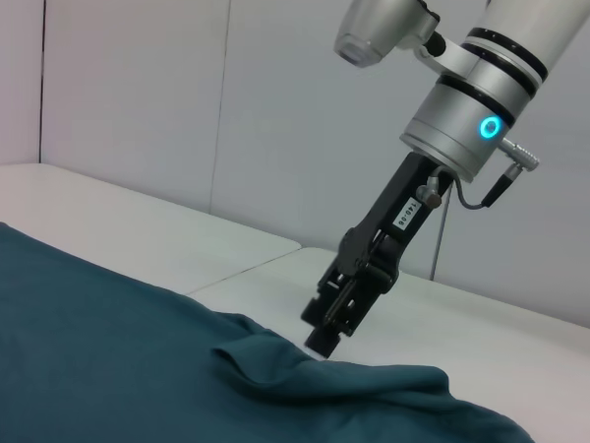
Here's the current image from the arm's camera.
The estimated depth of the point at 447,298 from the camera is seventy-five centimetres.
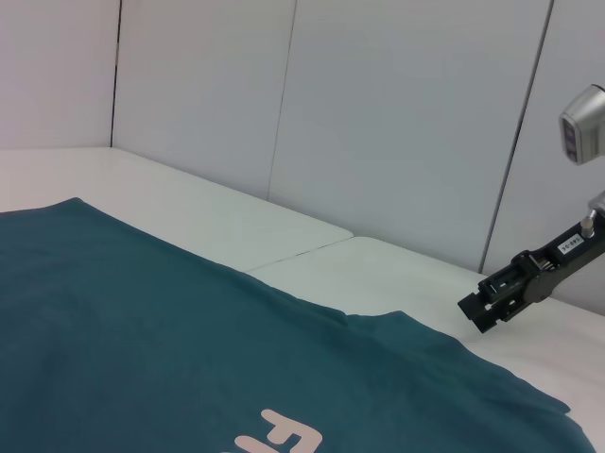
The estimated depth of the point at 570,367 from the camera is fifty-six centimetres.
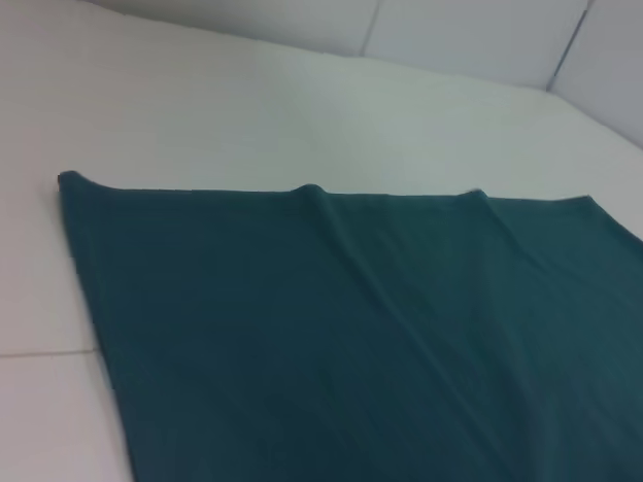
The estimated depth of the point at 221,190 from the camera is forty-six centimetres.
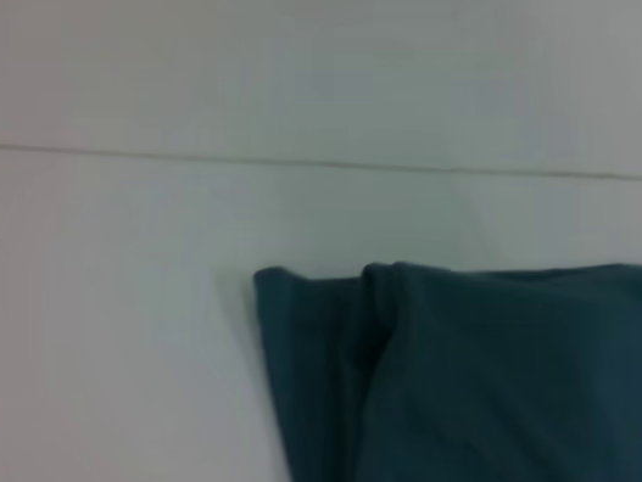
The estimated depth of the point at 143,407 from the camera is twenty-five centimetres.
